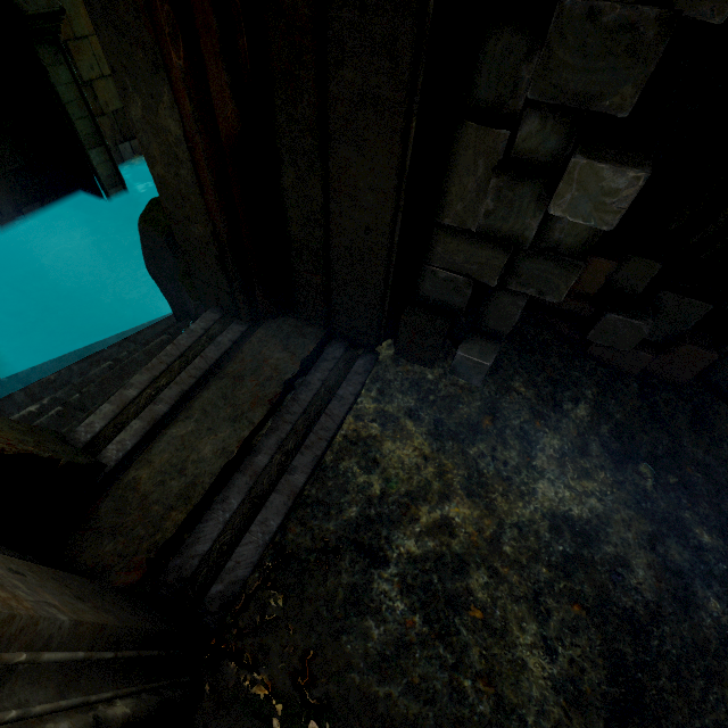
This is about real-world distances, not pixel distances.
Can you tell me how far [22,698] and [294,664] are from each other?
152 centimetres

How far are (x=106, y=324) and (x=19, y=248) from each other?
121 inches

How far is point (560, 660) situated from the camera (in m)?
2.16

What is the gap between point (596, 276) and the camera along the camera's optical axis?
9.01ft

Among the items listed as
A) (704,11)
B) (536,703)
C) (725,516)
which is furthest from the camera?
(725,516)

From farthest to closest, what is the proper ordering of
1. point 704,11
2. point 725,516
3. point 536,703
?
point 725,516, point 536,703, point 704,11

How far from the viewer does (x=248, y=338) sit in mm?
3662

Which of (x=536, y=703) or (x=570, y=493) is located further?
(x=570, y=493)

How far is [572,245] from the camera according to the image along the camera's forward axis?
2357mm

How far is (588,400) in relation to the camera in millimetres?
3260

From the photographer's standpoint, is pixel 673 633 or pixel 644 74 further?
pixel 673 633

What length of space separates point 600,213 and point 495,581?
2300 mm

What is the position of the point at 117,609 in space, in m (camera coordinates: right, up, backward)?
(-1.04, -1.04, -1.54)

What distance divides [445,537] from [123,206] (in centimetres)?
997

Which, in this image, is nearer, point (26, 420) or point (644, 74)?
point (644, 74)

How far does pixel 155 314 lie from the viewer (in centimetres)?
685

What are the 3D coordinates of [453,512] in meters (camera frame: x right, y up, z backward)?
(0.65, -1.08, -2.66)

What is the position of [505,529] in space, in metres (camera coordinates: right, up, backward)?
(1.01, -1.19, -2.61)

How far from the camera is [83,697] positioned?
1.09m

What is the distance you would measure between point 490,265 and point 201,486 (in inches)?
103

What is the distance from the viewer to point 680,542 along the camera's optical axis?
2.70m

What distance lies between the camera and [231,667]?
80.6 inches

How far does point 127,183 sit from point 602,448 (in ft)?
36.4
